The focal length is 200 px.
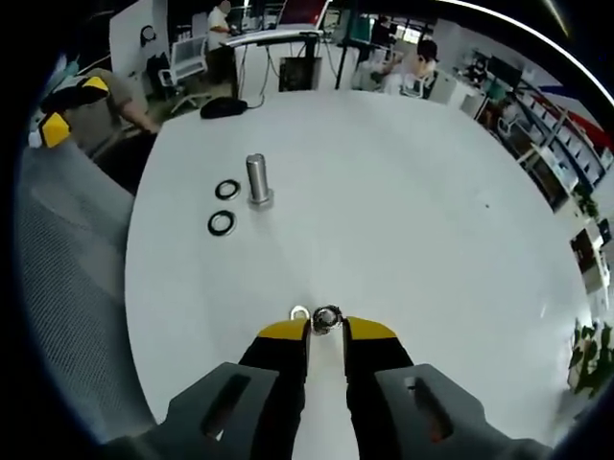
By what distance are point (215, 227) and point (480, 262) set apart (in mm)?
353

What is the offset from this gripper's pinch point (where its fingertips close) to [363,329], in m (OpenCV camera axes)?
(0.009, -0.007, -0.040)

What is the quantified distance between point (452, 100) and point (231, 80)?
130.31 inches

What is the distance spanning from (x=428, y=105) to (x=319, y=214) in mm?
668

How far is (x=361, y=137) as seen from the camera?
0.341 metres

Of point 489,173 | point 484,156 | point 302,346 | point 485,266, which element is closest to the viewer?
point 302,346

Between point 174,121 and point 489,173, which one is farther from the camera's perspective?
point 489,173

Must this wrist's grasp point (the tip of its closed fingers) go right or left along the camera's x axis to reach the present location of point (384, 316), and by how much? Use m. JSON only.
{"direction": "right", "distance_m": 0.050}

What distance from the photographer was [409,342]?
0.538 ft

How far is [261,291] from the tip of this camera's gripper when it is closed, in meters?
0.085

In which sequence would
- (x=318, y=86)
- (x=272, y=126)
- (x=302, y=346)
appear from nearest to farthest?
(x=302, y=346), (x=272, y=126), (x=318, y=86)

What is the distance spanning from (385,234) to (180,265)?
0.771 ft

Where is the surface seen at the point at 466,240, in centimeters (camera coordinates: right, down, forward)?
(21.4, 1.6, 24.1)

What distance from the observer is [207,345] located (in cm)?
14.2

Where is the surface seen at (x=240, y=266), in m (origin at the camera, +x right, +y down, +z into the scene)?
(-0.080, 0.038, 0.189)

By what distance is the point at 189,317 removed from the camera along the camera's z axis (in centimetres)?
15.3

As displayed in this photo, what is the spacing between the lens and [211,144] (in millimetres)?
294

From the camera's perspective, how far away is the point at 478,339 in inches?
6.41

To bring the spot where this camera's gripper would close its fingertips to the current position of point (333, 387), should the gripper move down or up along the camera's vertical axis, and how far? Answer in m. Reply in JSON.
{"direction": "down", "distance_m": 0.084}

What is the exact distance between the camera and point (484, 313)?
0.596 feet

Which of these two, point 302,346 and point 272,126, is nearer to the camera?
point 302,346

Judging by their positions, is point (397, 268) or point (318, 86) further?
point (318, 86)

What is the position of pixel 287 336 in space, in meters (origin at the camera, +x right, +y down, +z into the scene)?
(-0.015, 0.049, 0.082)

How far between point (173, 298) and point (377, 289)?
0.212 m

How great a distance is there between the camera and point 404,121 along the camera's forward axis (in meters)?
0.422

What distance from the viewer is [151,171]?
9.88 inches

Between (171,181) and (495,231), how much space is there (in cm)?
54.4
